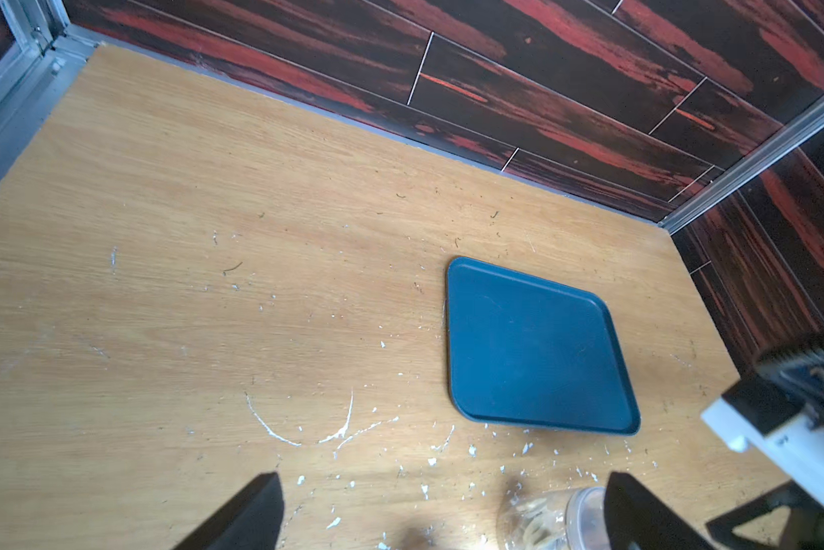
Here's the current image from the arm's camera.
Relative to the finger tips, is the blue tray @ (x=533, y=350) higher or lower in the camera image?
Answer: higher
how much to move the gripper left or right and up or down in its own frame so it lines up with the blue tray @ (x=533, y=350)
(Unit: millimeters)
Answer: right: 135 millimeters / down: 187 millimeters
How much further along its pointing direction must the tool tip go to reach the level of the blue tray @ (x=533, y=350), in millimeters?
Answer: roughly 334 millimeters
